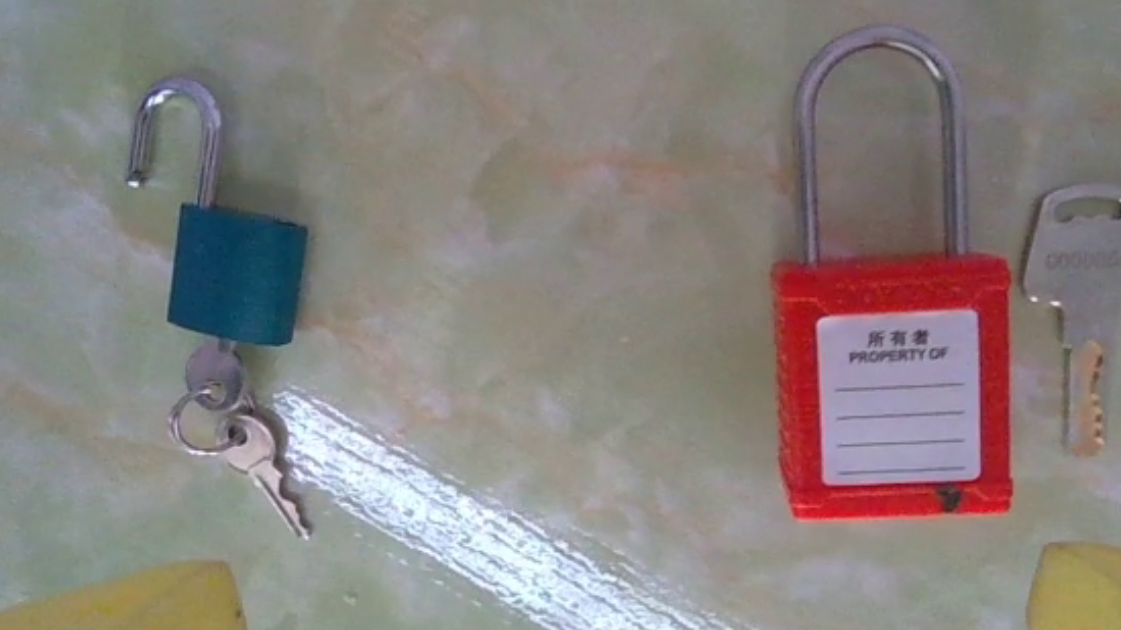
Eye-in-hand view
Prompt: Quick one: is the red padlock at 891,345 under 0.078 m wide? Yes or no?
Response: Yes.

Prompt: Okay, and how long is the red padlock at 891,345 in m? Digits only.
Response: 0.089

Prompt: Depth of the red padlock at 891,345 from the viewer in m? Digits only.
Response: 0.136

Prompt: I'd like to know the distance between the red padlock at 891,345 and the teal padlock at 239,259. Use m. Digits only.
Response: 0.123

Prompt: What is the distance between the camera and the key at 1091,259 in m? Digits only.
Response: 0.150

